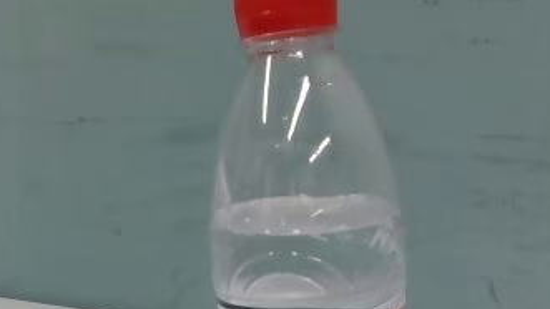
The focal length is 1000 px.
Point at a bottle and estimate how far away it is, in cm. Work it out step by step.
Position in the image: (306, 231)
Opposite edges: (214, 275), (404, 262)
Size in the image = √((404 - 214)² + (275 - 262)²) = 190 px
True size ≈ 6.1 cm
Depth = focal length × true size / size in the image = 1000 × 6.1 / 190 = 32.1 cm
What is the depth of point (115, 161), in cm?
78.4
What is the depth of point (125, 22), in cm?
73.7
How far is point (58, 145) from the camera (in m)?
0.822
